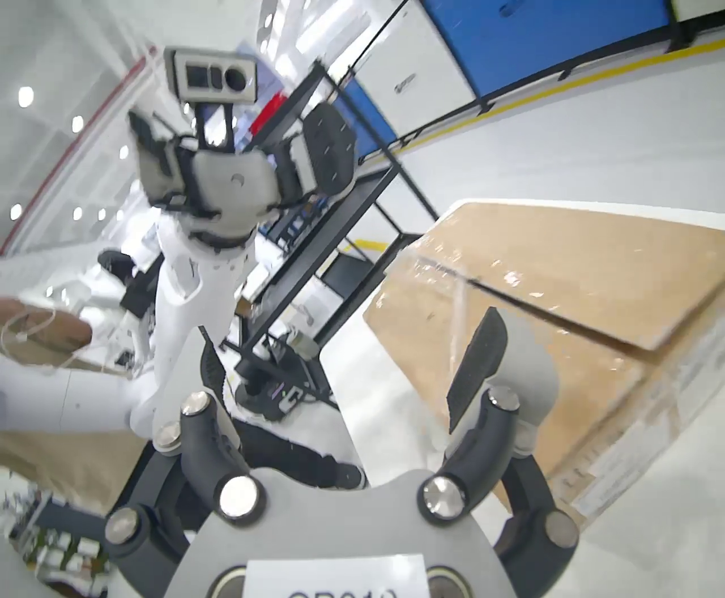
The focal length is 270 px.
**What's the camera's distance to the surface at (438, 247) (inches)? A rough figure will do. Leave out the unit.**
15

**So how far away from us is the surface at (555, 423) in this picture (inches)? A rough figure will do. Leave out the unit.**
7

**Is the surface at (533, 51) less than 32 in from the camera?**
No.

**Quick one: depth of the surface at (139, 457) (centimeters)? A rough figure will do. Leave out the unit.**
65

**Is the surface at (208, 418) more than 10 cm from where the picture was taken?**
No.

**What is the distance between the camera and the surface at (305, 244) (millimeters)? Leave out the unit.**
1064

